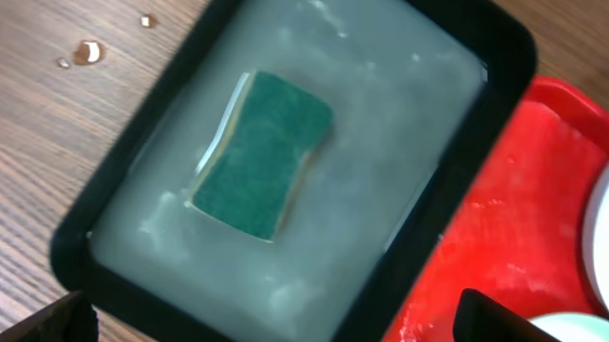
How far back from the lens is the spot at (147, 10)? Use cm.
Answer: 25.1 cm
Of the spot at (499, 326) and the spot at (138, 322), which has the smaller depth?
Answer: the spot at (499, 326)
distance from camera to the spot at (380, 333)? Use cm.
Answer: 24.2 cm
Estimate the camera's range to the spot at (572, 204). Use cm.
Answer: 31.2 cm
